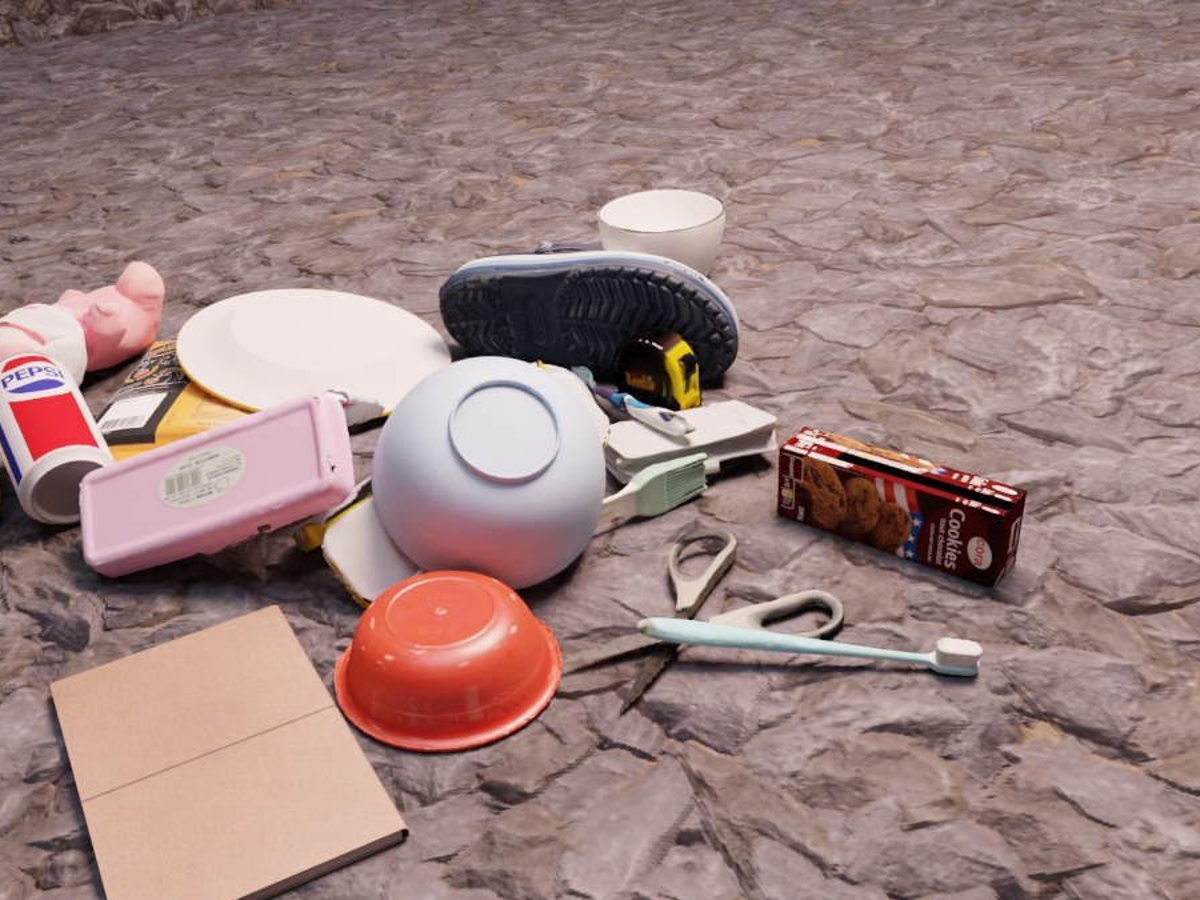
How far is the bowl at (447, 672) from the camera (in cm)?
68.6
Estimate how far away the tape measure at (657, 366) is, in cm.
91.9
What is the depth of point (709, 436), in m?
0.844
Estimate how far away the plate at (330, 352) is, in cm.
102.2
